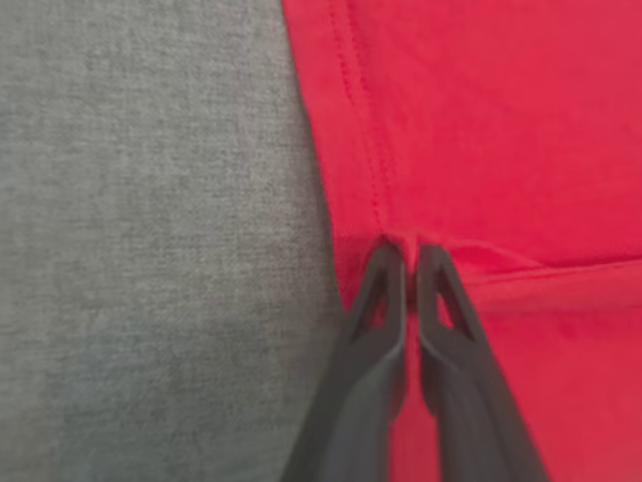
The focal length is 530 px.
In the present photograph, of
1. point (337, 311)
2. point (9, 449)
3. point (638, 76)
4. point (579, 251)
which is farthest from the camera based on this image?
point (638, 76)

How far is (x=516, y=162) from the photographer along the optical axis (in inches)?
5.79

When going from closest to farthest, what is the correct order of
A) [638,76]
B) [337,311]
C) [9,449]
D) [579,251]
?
[9,449] → [337,311] → [579,251] → [638,76]

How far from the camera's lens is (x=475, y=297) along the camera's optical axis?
4.98 inches

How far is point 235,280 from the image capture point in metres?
0.117

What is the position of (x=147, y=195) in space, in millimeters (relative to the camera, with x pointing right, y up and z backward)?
(-35, 9, -115)

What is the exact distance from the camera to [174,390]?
111 millimetres

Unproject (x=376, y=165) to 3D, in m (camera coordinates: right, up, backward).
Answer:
(0.014, 0.019, -0.130)

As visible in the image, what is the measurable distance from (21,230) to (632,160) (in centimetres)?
17.0

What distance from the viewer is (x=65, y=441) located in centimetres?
10.4

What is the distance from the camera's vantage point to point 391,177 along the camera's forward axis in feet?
0.431

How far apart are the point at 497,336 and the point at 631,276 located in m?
0.050

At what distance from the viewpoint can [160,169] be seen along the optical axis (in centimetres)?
11.7

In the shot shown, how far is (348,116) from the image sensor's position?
130 millimetres

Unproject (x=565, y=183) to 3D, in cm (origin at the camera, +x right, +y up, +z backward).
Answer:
(7.4, 1.8, -15.1)

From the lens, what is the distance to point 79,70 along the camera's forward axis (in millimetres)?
116

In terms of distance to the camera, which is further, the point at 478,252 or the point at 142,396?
the point at 478,252

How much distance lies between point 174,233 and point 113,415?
3.6 cm

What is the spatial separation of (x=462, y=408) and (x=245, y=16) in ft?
0.340

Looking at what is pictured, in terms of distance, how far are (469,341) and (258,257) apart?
0.056 metres

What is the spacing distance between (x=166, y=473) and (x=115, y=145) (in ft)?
0.214

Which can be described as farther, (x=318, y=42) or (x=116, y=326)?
(x=318, y=42)
